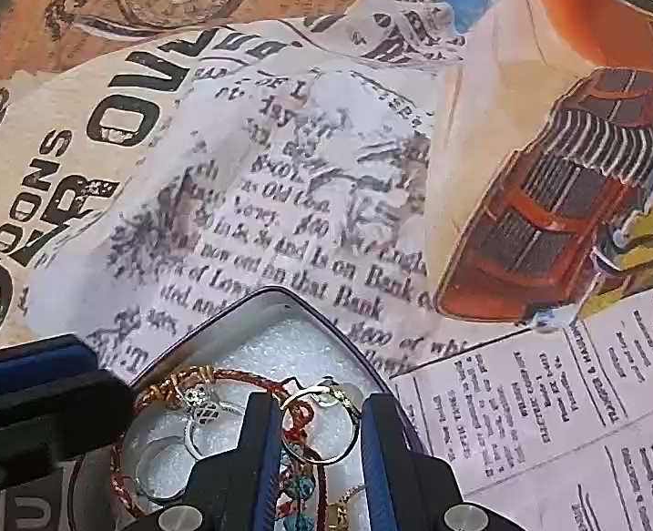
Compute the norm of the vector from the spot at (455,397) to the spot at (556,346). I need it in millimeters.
Straight line: 38 millimetres.
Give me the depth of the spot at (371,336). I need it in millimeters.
193 millimetres, roughly.
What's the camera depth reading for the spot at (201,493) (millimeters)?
I'd estimate 85 millimetres.
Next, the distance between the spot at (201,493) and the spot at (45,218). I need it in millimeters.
Just about 204 millimetres.
